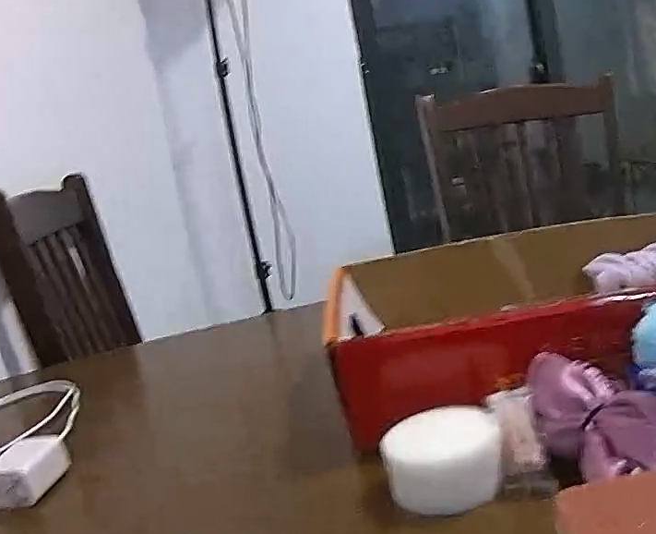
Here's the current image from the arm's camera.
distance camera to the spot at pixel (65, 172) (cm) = 123
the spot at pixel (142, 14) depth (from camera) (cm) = 192
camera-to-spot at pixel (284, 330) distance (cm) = 69
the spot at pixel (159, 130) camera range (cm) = 192
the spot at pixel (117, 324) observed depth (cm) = 118
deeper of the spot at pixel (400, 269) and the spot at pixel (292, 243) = spot at pixel (292, 243)
